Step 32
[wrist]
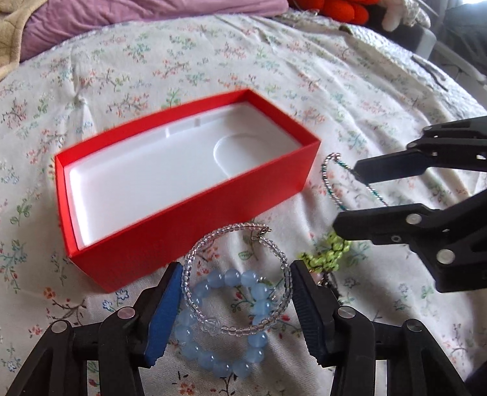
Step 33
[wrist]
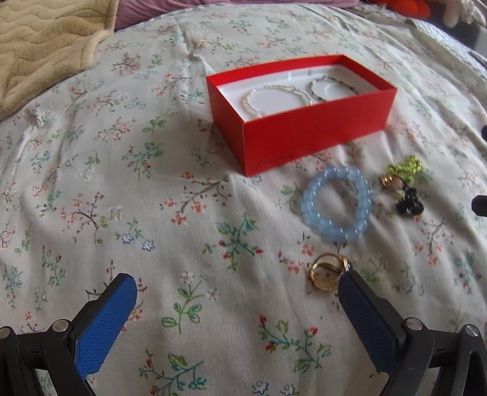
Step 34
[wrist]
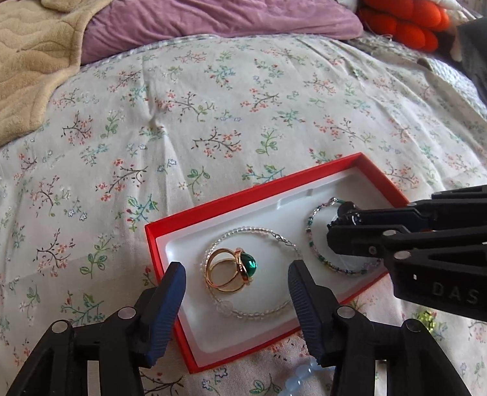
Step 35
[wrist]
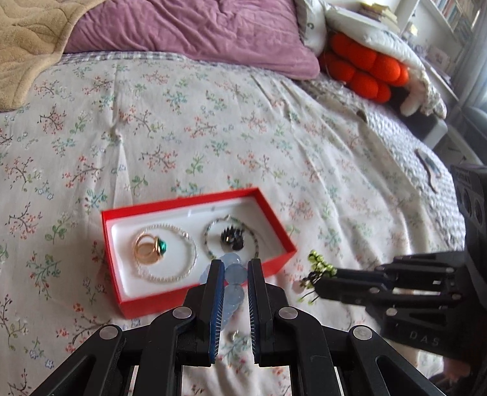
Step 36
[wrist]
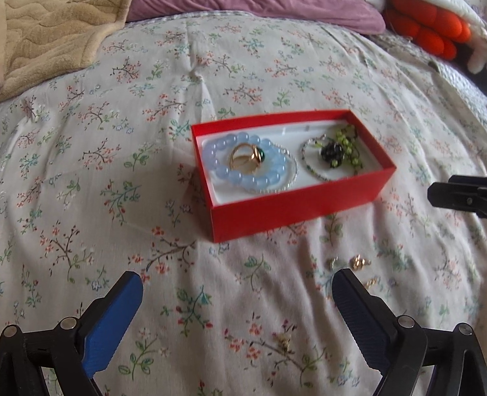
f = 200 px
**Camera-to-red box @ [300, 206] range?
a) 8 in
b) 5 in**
a

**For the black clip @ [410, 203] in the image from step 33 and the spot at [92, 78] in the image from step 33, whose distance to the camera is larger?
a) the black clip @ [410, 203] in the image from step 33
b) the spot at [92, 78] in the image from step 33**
b

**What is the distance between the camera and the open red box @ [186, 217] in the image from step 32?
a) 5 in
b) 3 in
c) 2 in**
a

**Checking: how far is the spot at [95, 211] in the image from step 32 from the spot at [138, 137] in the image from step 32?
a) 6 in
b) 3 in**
b

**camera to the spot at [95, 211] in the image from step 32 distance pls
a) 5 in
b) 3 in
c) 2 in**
a

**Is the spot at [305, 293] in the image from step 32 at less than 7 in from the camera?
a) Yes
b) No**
a

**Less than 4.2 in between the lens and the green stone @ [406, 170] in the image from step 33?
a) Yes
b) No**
b

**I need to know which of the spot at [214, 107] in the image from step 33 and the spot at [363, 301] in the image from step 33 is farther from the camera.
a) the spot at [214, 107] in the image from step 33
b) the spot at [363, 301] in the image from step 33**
a

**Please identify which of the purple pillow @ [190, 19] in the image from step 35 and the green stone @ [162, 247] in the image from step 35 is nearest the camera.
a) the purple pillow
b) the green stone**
b

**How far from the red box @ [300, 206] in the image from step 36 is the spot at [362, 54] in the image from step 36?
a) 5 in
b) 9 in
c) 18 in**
c

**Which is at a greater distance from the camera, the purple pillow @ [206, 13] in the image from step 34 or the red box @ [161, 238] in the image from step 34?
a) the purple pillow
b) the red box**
a

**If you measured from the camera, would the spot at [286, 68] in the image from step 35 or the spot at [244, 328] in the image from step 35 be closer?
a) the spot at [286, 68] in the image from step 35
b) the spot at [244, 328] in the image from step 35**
b

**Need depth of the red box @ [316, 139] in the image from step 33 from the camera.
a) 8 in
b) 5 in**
a

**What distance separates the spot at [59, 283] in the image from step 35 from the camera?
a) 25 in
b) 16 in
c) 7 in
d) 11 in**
c

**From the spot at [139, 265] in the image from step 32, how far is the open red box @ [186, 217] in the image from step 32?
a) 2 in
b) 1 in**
a

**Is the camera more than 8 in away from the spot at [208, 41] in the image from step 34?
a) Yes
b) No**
a

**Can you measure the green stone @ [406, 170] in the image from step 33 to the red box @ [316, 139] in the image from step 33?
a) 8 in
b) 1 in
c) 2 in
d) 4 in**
d

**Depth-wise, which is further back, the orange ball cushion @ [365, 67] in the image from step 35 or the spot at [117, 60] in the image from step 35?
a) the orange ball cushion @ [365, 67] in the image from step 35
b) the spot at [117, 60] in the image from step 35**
a

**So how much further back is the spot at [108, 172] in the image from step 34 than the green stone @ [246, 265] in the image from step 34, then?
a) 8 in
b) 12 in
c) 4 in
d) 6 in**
c

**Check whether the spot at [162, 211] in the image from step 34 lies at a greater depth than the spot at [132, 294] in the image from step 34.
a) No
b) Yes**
b

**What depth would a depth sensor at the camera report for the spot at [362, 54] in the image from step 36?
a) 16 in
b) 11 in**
a

